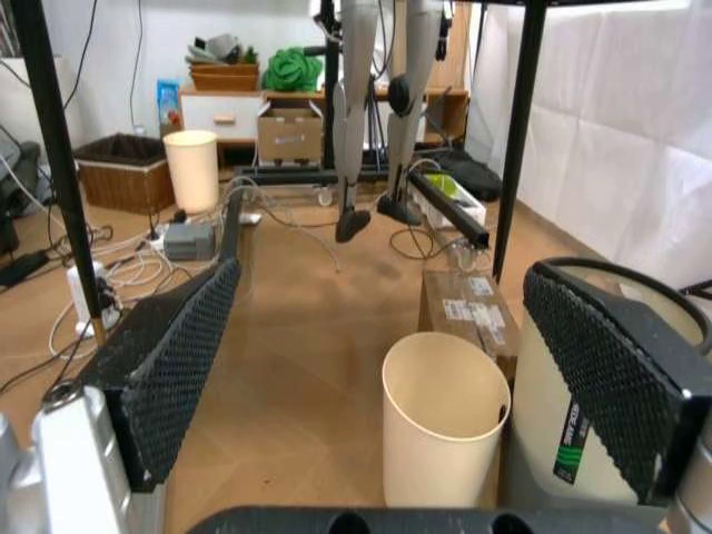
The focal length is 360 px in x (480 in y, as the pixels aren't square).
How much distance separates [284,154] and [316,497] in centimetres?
153.3

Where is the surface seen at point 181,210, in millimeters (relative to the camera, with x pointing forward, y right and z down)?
(1589, -756, -193)

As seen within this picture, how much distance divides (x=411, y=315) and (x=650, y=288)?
738mm

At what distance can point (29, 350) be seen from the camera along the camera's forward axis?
1029 millimetres

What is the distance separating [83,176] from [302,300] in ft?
4.18

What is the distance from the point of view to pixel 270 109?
200.9 cm

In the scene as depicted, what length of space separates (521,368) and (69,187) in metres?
0.98

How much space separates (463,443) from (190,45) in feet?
7.60

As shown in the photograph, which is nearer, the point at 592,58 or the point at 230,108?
the point at 592,58

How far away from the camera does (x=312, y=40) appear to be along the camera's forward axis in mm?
2270

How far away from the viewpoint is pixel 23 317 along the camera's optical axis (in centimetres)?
113.4

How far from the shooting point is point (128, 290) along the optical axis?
1257mm

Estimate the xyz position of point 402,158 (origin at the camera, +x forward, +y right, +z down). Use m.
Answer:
(1.273, 0.173, -0.292)

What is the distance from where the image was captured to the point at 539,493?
1.806 feet

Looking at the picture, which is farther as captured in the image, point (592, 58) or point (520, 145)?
point (592, 58)

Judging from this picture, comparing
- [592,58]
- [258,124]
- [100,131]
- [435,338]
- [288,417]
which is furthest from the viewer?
[100,131]

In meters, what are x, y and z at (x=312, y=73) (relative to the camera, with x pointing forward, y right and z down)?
(2.148, -0.244, -0.873)

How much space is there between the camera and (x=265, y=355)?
3.481ft

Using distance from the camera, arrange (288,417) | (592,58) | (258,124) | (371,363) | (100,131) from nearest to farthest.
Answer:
(288,417)
(371,363)
(592,58)
(258,124)
(100,131)

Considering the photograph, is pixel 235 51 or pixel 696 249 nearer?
pixel 696 249

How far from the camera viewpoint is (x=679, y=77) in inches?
45.62

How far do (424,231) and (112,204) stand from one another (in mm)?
1520

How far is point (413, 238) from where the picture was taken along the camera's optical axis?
167.9 cm
